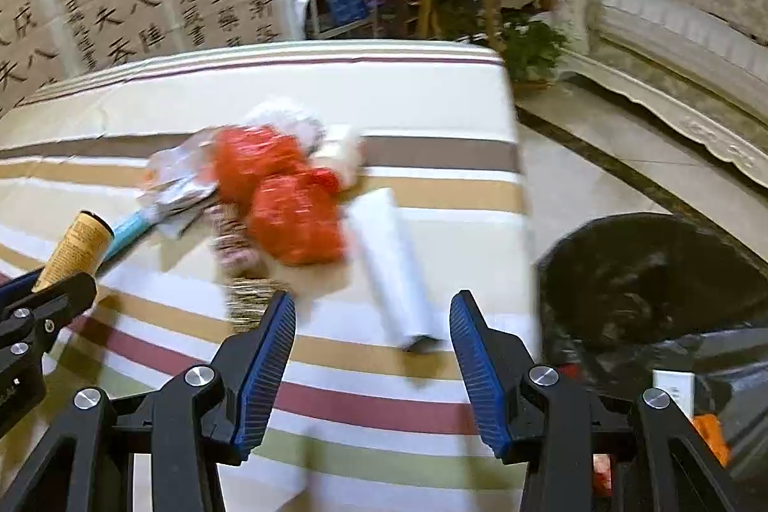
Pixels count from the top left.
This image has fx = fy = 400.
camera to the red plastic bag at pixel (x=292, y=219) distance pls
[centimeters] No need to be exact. Approximately 16 cm.
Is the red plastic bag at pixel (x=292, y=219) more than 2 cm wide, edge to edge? Yes.
